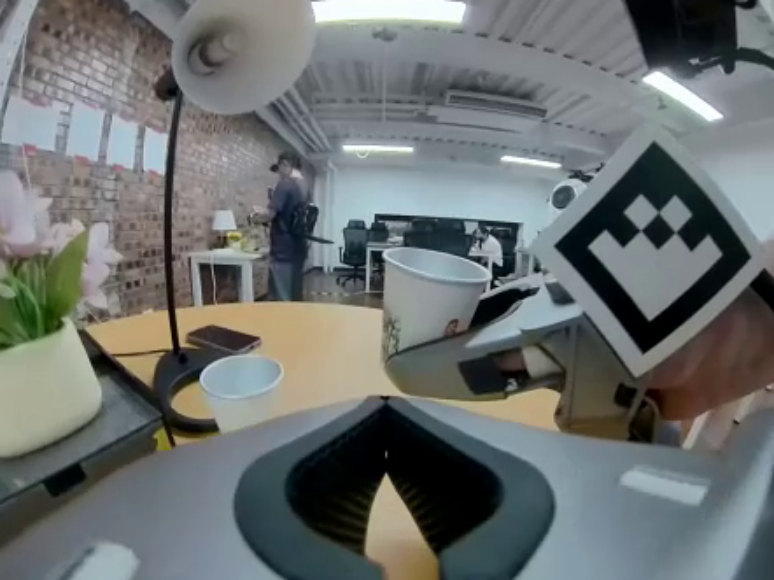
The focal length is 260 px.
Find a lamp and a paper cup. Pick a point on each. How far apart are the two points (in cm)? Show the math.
Lamp: pixel (244, 42), depth ≈ 21.1 cm
Paper cup: pixel (435, 291), depth ≈ 14.8 cm
Offset across the image ≈ 30.5 cm
Depth offset = 21.1 - 14.8 = 6.3 cm
Distance = √(offset across the image² + depth offset²) = √(30.5² + 6.3²) = 31.1 cm
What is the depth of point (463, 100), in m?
2.87
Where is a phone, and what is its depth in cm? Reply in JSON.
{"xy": [216, 339], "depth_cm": 43.5}
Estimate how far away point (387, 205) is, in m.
4.61
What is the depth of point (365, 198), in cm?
460.9
